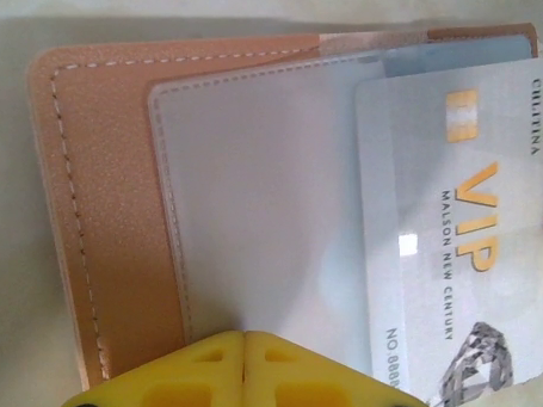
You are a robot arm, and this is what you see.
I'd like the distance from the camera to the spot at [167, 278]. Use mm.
83 millimetres
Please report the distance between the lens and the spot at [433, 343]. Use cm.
11.7 centimetres
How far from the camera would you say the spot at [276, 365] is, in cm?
7.7 centimetres
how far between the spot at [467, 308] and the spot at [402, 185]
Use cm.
3.8 centimetres
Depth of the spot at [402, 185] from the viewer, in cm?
10.5 centimetres
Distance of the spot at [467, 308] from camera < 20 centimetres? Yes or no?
yes
